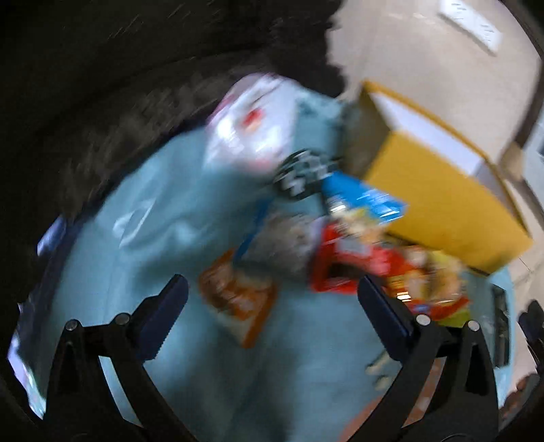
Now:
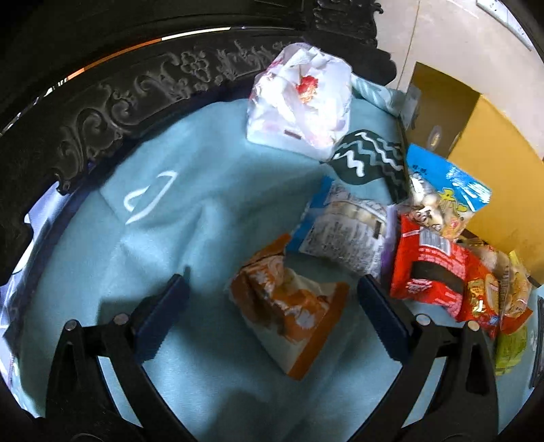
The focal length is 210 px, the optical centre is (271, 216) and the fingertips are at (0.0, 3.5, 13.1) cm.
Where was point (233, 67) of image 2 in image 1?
[193, 101]
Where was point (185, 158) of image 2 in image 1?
[158, 189]
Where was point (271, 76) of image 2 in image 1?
[223, 114]
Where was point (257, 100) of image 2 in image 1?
[212, 134]
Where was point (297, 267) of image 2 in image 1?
[242, 270]
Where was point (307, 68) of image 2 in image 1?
[254, 101]
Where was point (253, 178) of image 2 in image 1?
[212, 201]
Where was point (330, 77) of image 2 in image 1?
[276, 106]
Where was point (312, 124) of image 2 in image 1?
[258, 152]
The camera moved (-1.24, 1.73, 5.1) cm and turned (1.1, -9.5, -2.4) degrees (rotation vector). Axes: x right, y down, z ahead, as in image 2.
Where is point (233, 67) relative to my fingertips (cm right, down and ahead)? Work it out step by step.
Match in image 1: (193, 101)
Lens distortion: too large to triangulate
Depth by eye: about 17.2 cm
Right of the camera: about -3.9 cm
Down from the camera: about -15.3 cm
From the fingertips = (right, down, depth) - fingertips = (-3.9, -15.3, 17.2) - (0.0, 3.5, 13.1) = (-3.9, -18.8, 4.1) cm
Would the fingertips close on that exact spot? no
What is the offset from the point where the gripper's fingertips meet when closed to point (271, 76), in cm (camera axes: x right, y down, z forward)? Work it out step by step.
Match in image 1: (223, 114)
Lens distortion: too large to triangulate
Depth by eye: about 15.1 cm
Right of the camera: about 0.0 cm
Down from the camera: about -12.1 cm
From the fingertips = (right, down, depth) - fingertips = (0.0, -12.1, 15.1) - (0.0, 3.5, 13.1) = (0.0, -15.6, 2.0) cm
Would the fingertips close on that exact spot? no
